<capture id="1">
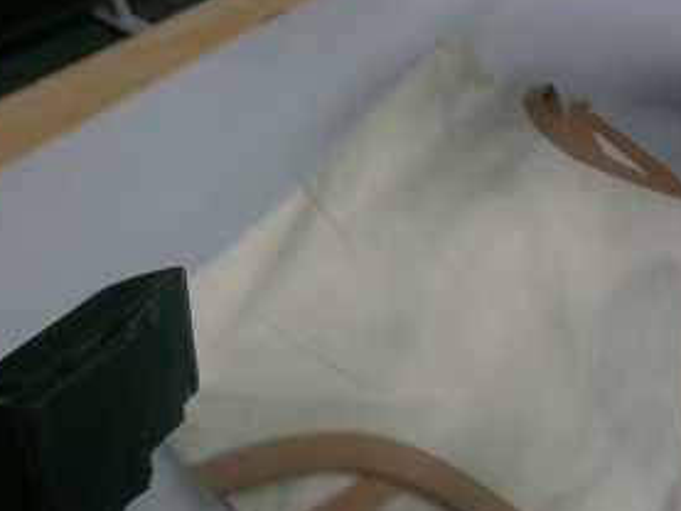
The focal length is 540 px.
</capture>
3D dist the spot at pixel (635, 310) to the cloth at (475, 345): 7.4cm.
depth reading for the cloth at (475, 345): 21.3cm.
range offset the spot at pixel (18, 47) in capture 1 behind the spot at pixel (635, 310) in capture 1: 146.9cm.
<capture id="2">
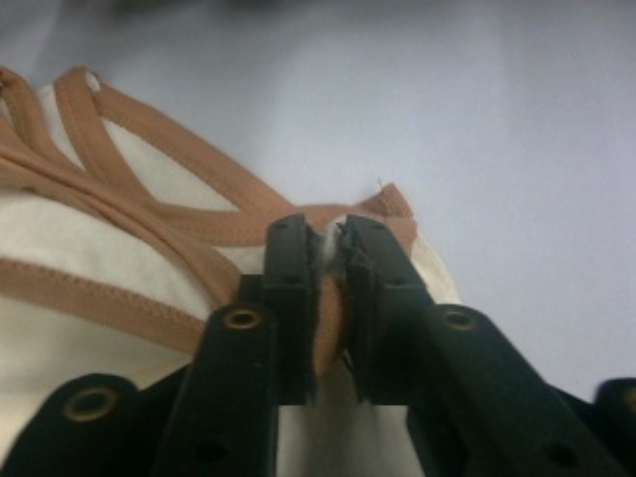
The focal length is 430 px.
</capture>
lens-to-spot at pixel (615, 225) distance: 13.8cm.
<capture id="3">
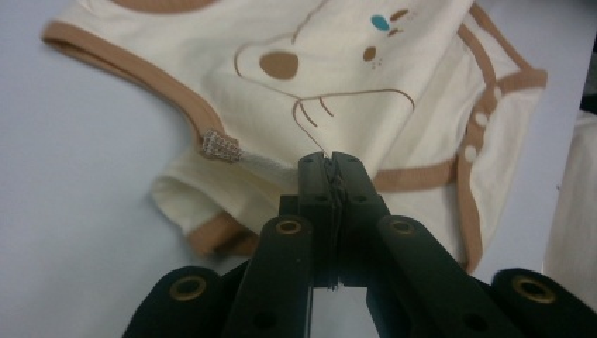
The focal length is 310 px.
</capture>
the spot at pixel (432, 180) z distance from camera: 16.2cm.
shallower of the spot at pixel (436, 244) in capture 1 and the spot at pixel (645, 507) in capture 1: The spot at pixel (645, 507) in capture 1.
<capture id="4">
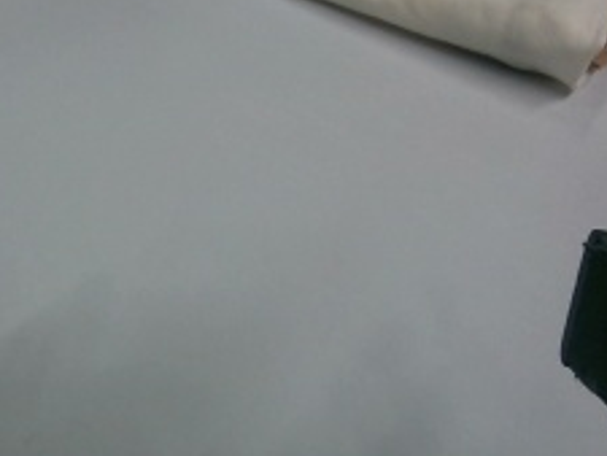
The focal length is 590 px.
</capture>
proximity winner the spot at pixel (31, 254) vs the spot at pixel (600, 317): The spot at pixel (600, 317).
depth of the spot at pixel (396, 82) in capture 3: 16.3cm.
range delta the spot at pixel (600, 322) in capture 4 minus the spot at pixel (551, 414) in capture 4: -7.6cm.
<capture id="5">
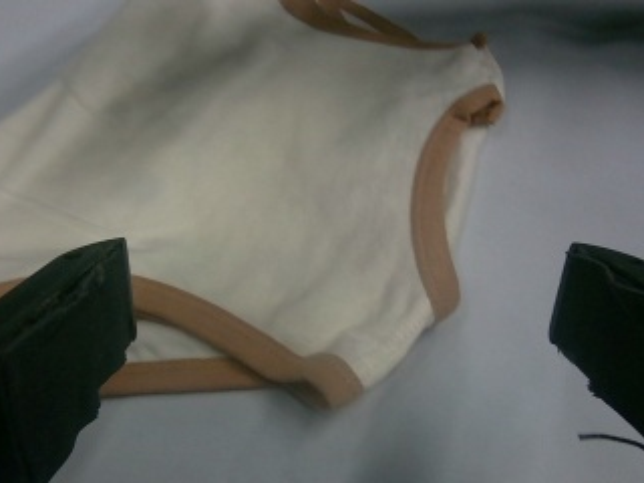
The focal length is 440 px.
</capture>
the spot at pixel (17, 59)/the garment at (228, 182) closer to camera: The garment at (228, 182).
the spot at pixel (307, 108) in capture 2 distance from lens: 14.7cm.
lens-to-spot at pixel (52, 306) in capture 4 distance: 15.6cm.
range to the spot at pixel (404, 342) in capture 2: 8.0cm.
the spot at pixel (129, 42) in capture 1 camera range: 43.8cm.
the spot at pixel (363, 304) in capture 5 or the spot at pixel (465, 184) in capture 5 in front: The spot at pixel (363, 304) in capture 5.
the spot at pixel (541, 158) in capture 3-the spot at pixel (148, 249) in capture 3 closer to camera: The spot at pixel (148, 249) in capture 3.
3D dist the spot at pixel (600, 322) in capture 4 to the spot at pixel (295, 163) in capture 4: 13.7cm.
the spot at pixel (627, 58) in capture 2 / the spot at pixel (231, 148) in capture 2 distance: 14.3cm.
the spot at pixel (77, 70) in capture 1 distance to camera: 41.5cm.
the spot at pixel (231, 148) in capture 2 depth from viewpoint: 14.0cm.
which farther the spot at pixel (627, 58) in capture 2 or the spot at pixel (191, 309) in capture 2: The spot at pixel (627, 58) in capture 2.
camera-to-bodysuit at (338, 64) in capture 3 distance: 18.2cm.
